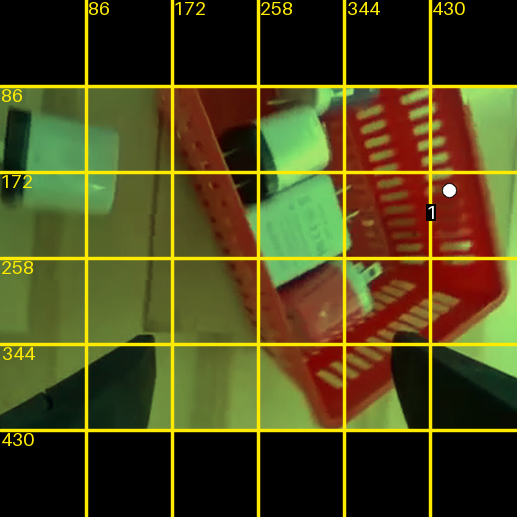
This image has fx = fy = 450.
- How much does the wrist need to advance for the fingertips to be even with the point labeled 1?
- 4.3 in.
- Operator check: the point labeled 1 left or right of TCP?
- Right.
